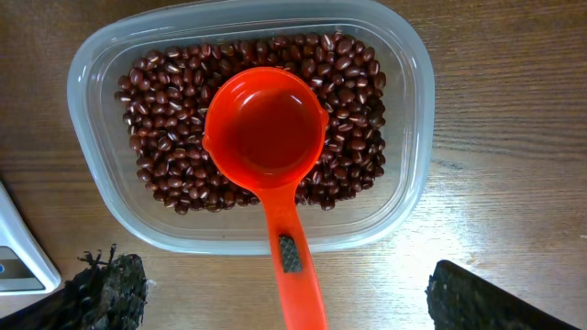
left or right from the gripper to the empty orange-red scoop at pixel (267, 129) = left
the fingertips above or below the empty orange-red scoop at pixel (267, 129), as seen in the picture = below
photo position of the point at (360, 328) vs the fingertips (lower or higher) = lower
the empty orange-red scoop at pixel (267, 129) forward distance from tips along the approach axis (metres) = 0.07
